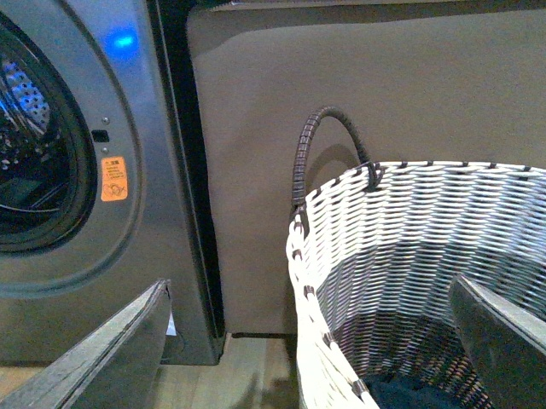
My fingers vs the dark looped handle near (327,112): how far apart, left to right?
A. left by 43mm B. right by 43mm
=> B. right by 43mm
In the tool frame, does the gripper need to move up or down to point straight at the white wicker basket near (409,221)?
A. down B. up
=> A. down
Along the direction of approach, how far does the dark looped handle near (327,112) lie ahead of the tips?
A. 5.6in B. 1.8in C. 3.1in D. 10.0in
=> D. 10.0in
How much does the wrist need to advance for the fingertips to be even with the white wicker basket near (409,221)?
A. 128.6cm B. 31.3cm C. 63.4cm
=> B. 31.3cm
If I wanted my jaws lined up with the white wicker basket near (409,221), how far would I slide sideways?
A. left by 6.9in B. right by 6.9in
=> B. right by 6.9in
